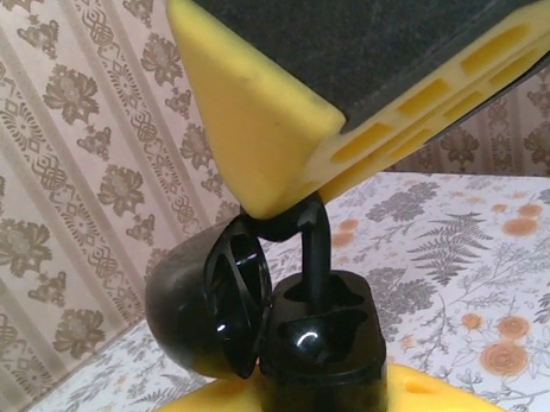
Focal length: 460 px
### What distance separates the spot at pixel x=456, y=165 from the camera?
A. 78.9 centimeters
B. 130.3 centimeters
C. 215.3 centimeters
A

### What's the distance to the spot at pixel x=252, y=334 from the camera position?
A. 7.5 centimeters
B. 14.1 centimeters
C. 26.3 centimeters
A

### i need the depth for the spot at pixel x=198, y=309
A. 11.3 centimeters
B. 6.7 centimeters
B

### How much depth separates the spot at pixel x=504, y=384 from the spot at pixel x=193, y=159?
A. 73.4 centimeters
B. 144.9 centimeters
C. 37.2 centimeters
C

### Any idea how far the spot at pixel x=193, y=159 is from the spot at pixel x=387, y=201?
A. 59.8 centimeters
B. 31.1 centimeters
B

